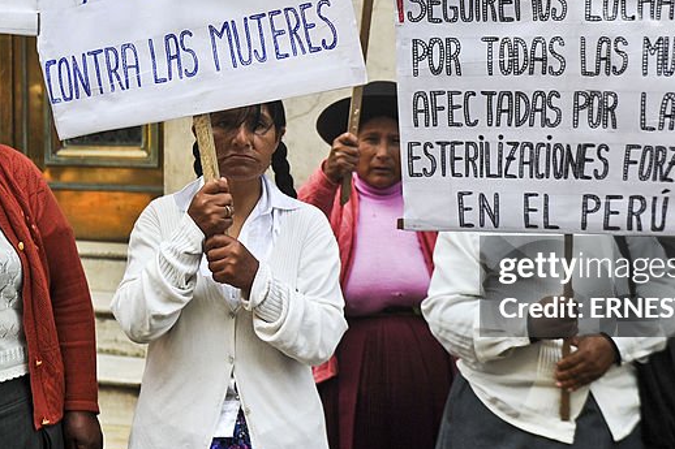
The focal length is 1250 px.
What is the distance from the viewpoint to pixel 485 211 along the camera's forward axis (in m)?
3.49

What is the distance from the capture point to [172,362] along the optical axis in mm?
3253

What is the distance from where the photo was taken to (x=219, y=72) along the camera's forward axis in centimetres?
311

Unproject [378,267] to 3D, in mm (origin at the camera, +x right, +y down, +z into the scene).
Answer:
(134, 139, 4100)

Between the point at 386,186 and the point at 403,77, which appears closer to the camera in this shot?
the point at 403,77

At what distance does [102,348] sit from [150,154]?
1.06m

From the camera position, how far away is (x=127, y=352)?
6173mm

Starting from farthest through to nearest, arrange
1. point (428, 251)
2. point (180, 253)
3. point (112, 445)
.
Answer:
point (112, 445)
point (428, 251)
point (180, 253)

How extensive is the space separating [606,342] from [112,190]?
378cm

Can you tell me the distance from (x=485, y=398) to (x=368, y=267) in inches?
27.4

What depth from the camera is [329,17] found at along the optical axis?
307 centimetres

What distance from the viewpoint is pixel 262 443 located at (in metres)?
3.17

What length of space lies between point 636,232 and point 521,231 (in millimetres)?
312

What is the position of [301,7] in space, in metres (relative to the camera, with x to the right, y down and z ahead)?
(-0.09, -0.54, 3.09)

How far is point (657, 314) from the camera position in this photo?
139 inches

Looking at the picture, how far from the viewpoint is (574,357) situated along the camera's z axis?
11.3 feet

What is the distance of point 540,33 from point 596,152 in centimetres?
36

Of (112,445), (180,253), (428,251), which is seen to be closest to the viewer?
(180,253)

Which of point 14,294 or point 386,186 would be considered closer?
point 14,294

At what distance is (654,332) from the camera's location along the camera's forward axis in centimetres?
352

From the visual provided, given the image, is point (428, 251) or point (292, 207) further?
point (428, 251)

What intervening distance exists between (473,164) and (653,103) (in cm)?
51

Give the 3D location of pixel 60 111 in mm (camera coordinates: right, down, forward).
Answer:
(-703, -288, 3166)
